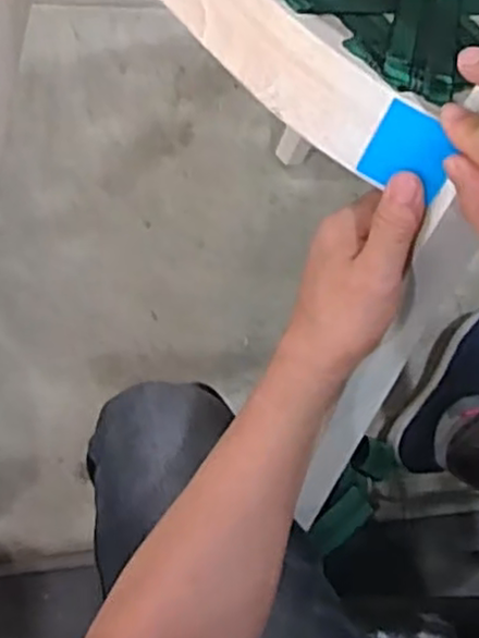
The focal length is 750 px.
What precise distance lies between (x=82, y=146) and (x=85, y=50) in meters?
0.16

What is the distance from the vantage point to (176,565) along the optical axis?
429 mm

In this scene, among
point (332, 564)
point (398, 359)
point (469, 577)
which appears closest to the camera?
point (398, 359)

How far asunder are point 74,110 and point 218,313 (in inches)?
14.42

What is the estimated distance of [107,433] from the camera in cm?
58.1

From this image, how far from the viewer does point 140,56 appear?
3.894 feet

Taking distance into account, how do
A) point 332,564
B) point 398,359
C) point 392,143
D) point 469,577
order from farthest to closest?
point 469,577, point 332,564, point 398,359, point 392,143

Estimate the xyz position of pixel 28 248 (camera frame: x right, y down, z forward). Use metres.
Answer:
(-0.308, -0.102, 1.113)

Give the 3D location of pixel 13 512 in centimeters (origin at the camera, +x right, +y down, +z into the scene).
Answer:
(-31.4, 26.9, 104.0)

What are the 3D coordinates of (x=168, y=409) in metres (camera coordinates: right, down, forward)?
(-0.054, 0.068, 0.565)

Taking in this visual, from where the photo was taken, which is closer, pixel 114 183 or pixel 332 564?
pixel 332 564

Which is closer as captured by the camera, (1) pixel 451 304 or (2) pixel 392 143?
(2) pixel 392 143

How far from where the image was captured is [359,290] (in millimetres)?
442

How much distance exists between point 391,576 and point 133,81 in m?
0.81

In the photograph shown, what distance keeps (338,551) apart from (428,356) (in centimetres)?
34.2

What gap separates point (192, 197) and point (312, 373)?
73.6cm

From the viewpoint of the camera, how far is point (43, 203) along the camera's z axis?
111.8cm

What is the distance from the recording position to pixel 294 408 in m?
0.46

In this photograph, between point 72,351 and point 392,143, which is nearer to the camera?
point 392,143

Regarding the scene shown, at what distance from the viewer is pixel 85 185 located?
3.691 feet

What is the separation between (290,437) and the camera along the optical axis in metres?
0.46

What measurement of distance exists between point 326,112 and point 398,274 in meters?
0.10

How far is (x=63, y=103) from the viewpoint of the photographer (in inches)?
44.67
